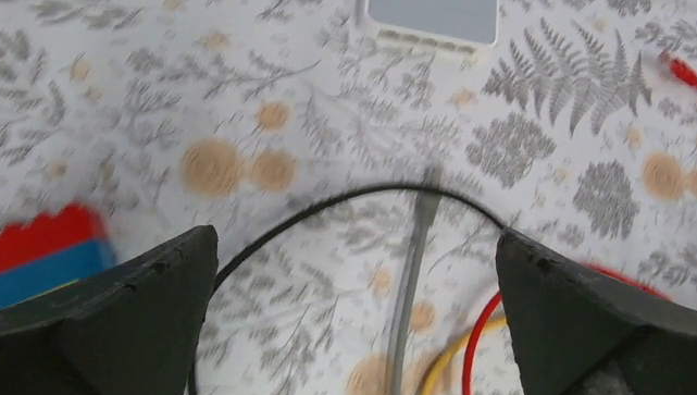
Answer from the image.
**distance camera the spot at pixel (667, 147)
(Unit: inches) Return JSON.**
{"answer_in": 15.1}

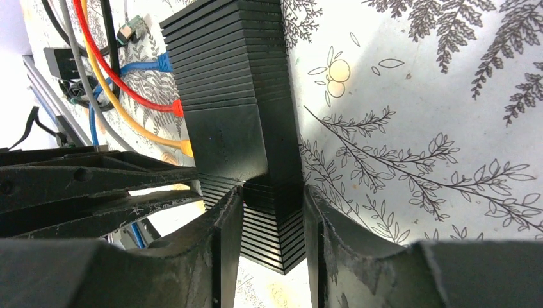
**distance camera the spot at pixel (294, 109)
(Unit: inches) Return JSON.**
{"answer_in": 5.6}

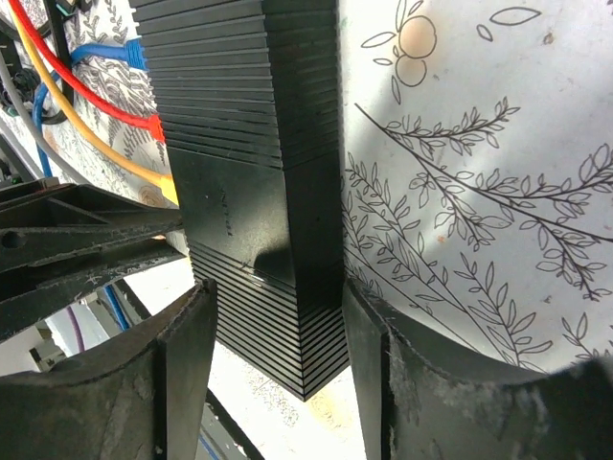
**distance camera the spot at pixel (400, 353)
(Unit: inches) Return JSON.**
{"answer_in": 3.2}

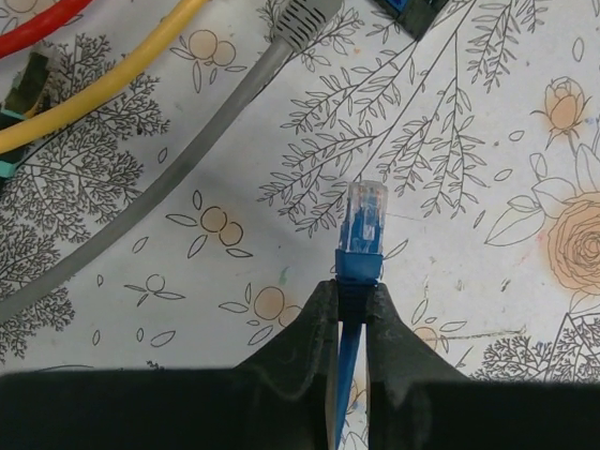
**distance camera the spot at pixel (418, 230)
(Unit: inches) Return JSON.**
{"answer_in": 6.7}

